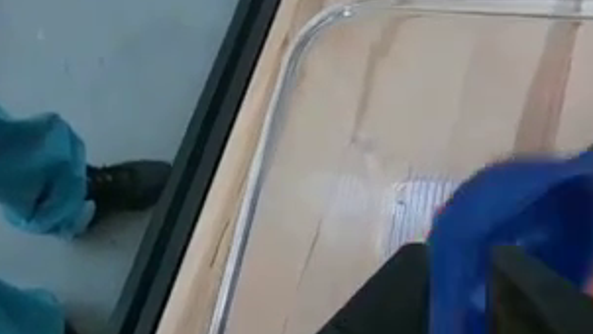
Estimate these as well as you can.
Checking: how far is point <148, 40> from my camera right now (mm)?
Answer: Roughly 1233 millimeters
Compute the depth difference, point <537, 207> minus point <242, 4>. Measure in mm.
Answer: Roughly -168 millimeters
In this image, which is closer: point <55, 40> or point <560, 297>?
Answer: Point <560, 297>
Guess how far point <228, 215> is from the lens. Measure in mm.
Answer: Roughly 293 millimeters
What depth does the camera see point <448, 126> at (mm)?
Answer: Roughly 274 millimeters
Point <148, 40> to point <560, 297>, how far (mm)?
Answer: Roughly 1220 millimeters
